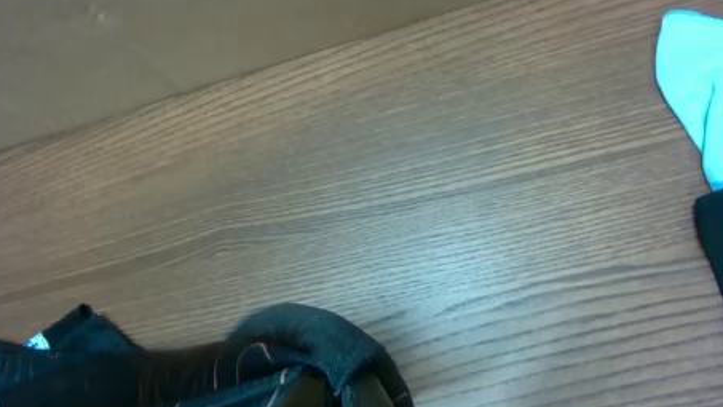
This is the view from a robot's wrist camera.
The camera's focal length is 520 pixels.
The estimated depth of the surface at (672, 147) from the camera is 16in.
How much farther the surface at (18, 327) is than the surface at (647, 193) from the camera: 3in.
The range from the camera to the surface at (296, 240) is 18in.
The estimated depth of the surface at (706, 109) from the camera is 16in.
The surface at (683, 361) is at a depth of 14in.
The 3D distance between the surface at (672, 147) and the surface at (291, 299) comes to 13in.
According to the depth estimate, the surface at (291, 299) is 17in from the camera.
